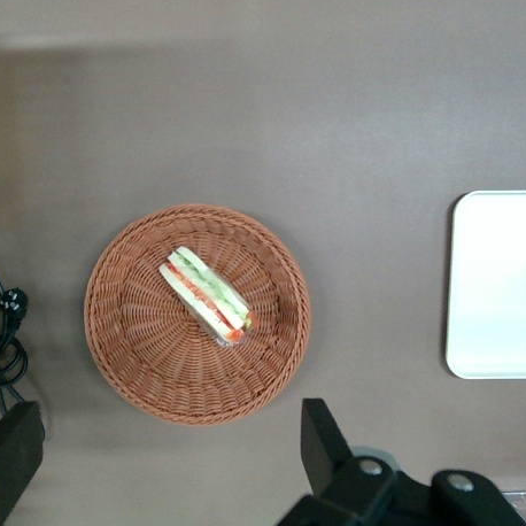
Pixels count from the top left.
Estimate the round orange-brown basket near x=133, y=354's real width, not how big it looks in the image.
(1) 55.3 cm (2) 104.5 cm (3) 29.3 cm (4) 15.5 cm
(3)
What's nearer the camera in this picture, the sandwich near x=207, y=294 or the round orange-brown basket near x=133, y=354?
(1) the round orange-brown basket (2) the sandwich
(2)
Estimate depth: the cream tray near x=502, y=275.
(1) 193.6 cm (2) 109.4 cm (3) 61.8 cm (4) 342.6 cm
(3)
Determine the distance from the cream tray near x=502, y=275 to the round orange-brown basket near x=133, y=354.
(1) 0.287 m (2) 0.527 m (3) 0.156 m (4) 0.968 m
(2)
